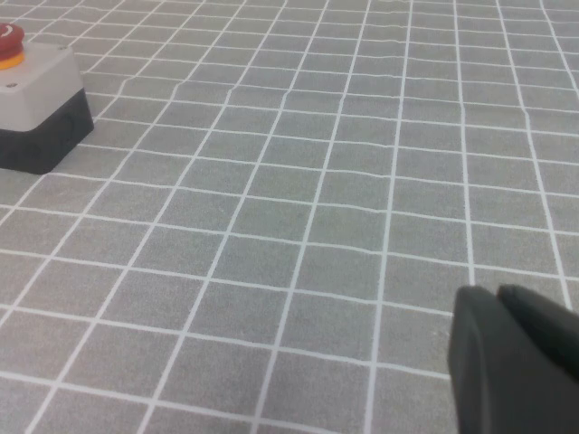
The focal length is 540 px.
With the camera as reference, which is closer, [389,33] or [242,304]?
[242,304]

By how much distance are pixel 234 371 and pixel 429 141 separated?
0.751 feet

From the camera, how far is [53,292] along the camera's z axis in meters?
0.29

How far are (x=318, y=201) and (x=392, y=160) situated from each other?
68 mm

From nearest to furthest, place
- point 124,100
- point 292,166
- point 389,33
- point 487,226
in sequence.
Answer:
point 487,226
point 292,166
point 124,100
point 389,33

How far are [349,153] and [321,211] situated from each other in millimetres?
67

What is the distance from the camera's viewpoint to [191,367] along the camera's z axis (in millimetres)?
253

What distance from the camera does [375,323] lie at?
0.27m

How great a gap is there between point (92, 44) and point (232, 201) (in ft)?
0.98

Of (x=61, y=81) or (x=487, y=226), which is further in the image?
(x=61, y=81)

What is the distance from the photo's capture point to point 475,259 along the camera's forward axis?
0.30 meters

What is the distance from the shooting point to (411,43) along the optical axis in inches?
20.42

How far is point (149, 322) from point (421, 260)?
0.15 m

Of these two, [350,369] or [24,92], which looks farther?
[24,92]

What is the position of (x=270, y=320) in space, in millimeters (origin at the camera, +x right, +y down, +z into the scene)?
(-6, 49, 272)

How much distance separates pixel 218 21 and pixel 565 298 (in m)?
0.45

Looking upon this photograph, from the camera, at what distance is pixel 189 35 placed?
55.4 centimetres

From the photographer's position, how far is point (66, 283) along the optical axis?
29.9cm

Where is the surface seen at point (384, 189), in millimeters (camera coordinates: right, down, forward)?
(66, -22, 353)

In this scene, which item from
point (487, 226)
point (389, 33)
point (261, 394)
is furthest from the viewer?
point (389, 33)

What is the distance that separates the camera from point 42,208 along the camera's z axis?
1.152 ft

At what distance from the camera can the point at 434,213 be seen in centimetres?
33.1

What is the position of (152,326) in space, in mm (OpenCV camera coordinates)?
(-64, 52, 273)
